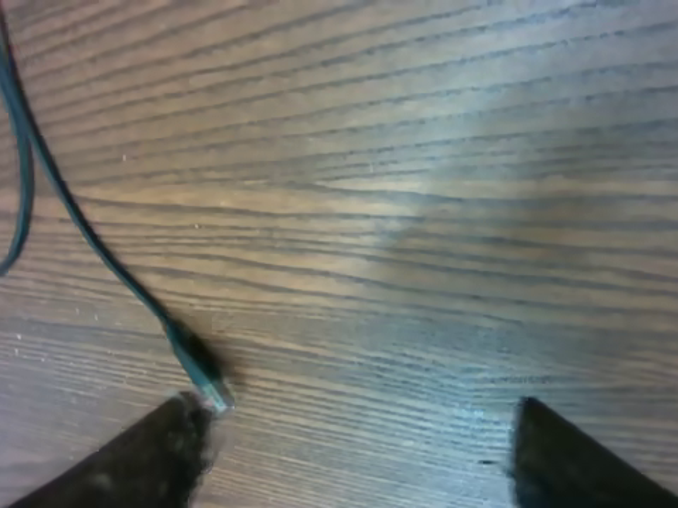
Q1. Estimate the camera's range to pixel [157, 481]. (Unit: inches) Answer in a sentence.
A1. It's 2.9 inches away.

Q2. what's the real distance pixel [399, 71] to pixel [157, 481]
(Unit: inches) Tell me briefly.
A2. Somewhere around 5.6 inches.

Q3. At what distance from the camera does pixel [401, 257] appear (inches)? Tell me briefly.
A3. About 6.9 inches from the camera.

Q4. What depth would a depth sensor at the camera report for pixel [100, 82] (inches)? Answer in a sentence.
A4. It's roughly 8.2 inches from the lens.

Q5. quick q: pixel [62, 208] farther from cam than pixel [399, 71]?
A5. Yes

